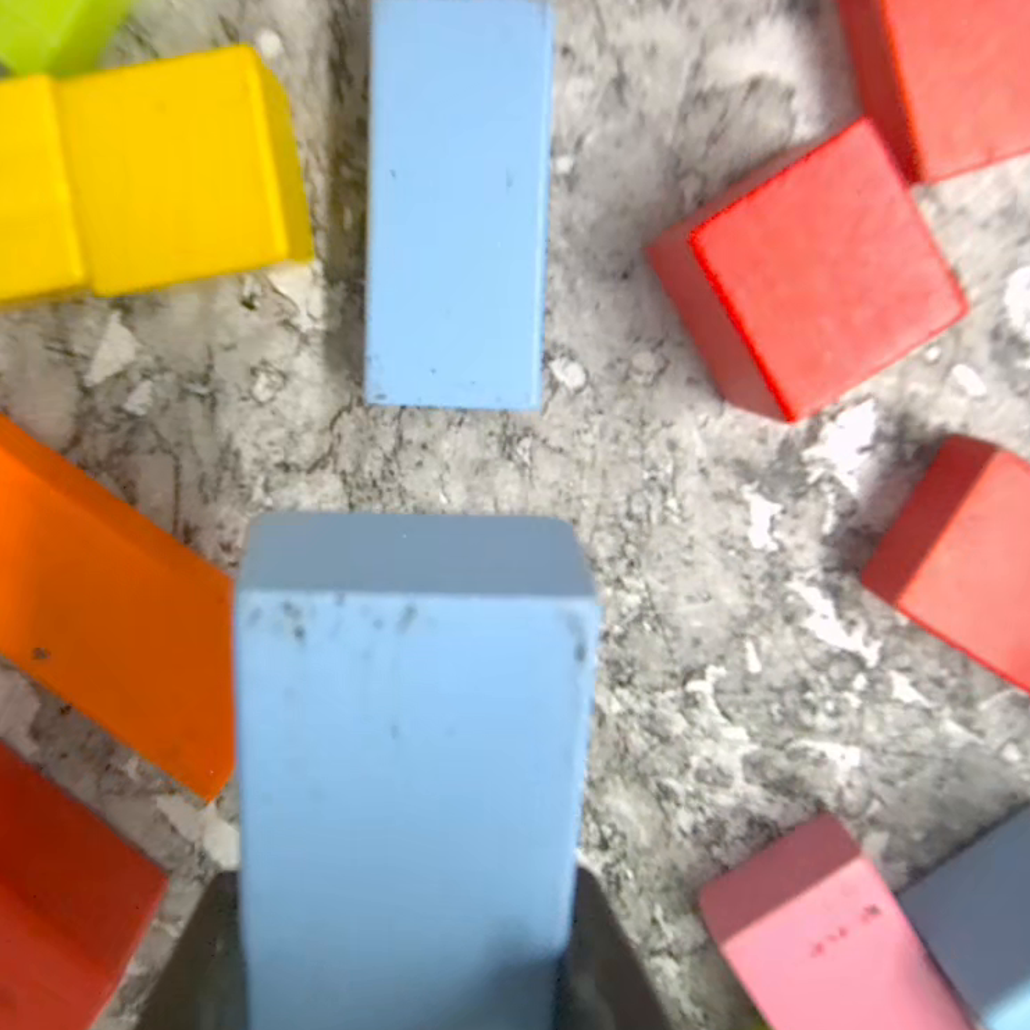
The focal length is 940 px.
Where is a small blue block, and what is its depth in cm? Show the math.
Pixel: (419, 627)
Opposite edges: (244, 854), (574, 858)
Size in pixels = √((574 - 244)² + (858 - 854)²) = 330 px
Actual size ≈ 2.5 cm
Distance from the camera = focal length × actual size / size in pixels = 940 × 2.5 / 330 = 7.1 cm
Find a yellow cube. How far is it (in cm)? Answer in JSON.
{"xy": [178, 135], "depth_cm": 13.0}
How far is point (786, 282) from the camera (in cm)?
12.8
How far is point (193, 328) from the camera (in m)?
0.162
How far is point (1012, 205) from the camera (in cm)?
15.2
